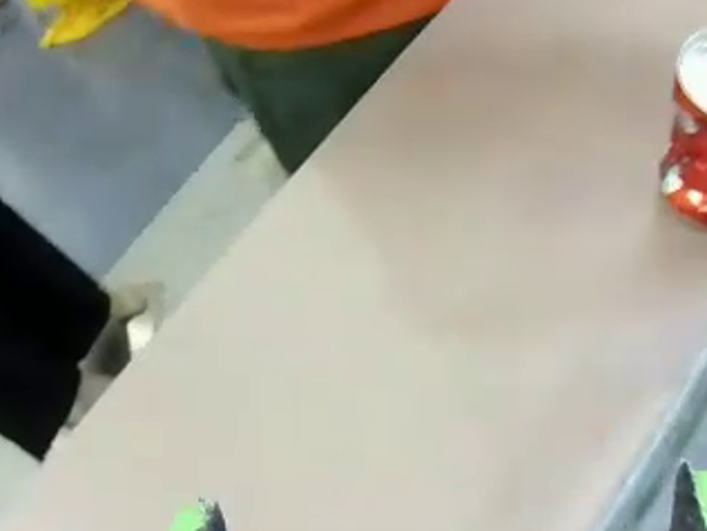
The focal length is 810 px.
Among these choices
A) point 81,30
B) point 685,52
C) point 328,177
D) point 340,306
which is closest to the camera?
point 685,52

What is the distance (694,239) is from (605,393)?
111mm

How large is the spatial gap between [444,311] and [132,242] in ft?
4.720

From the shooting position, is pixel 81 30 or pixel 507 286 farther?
pixel 81 30

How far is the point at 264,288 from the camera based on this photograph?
1.708ft

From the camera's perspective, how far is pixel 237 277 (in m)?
0.534

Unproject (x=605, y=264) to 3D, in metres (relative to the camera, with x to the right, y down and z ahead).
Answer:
(0.147, -0.001, 0.454)

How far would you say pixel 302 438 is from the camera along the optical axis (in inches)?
17.83

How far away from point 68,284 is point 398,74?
1.068 m

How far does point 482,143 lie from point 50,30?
225.2 cm

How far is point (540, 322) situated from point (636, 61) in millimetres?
218

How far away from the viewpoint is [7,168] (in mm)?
2110

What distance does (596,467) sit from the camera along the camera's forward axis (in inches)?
15.40

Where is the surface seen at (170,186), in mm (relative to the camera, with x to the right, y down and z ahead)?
(-430, -189, 1867)

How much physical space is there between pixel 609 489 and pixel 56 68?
2.308 metres

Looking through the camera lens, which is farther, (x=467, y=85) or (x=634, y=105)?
(x=467, y=85)

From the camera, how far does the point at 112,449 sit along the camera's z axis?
48.6 centimetres

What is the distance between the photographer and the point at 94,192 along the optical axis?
1.930m

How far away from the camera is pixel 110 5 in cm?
228.8

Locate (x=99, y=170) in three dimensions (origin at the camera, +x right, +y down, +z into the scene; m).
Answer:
(-0.642, -0.244, 1.971)

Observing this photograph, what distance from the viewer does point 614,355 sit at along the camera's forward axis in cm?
42.2

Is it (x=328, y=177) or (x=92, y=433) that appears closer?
(x=92, y=433)

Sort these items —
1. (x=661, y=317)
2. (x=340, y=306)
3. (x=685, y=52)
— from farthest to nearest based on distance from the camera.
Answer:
(x=340, y=306) > (x=661, y=317) > (x=685, y=52)
